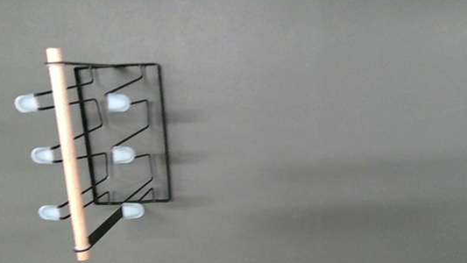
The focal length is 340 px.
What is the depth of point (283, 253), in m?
0.607
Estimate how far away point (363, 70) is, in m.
0.523
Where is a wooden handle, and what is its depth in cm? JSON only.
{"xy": [53, 53], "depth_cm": 35.7}
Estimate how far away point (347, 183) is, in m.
0.571
